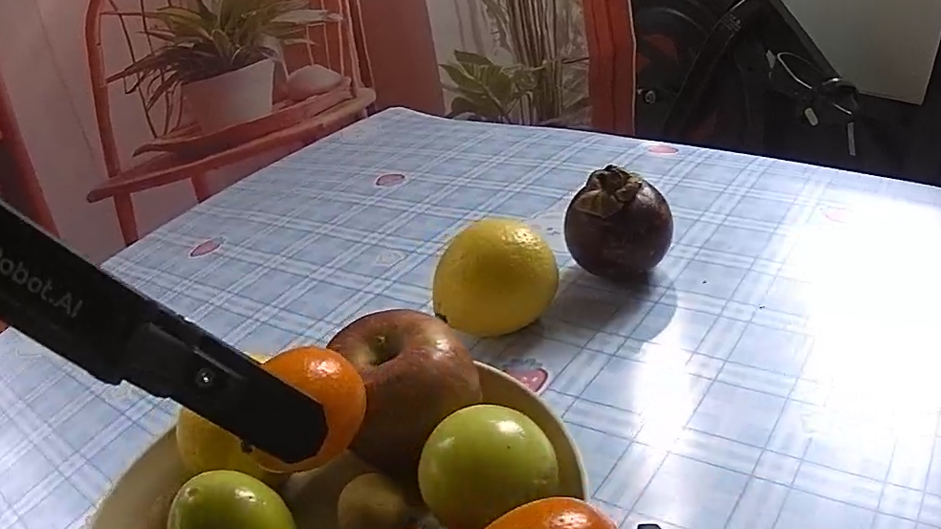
Question: If a banner gradually covered the image from the bottom up, which of the yellow lemon at (494, 275) or the red apple at (409, 358) would be hidden first?
Answer: the red apple

Question: Suppose you skip the green apple at (490, 461) except when it is nearer the camera than the yellow lemon at (494, 275). Do you skip the green apple at (490, 461)?
Answer: no

